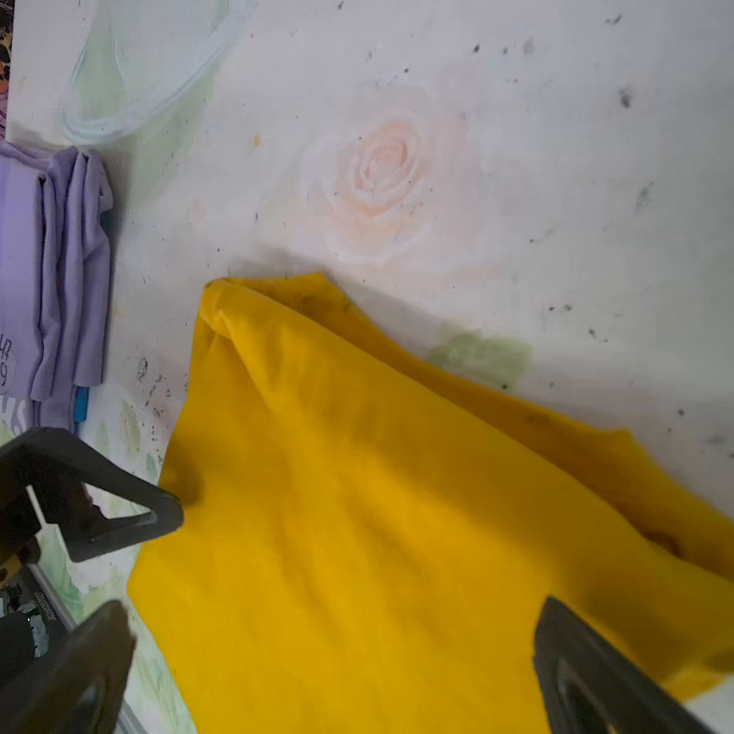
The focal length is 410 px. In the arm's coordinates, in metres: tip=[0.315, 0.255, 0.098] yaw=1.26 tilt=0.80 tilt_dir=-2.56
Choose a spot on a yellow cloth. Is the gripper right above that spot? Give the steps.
Yellow cloth: at (397, 503)
Spot straight below the gripper: (417, 556)
Gap right in the picture ≈ -0.005 m
Gap up in the picture ≈ 0.015 m
Picture right, in the arm's axes = (cos(yaw), sin(yaw)) = (cos(1.26), sin(1.26)) = (0.306, 0.952)
Picture up, in the arm's axes = (-sin(yaw), cos(yaw)) = (-0.952, 0.306)
Move = gap right × picture right + gap up × picture up = -0.005 × (0.306, 0.952) + 0.015 × (-0.952, 0.306) = (-0.016, 0.000) m
New position = tip + move = (0.315, 0.255) + (-0.016, 0.000) = (0.299, 0.255) m
Length of the move = √((-0.016)² + 0.000²) = 0.016 m
Lined up (within 0.02 m)? 0.016 < 0.02, so yes
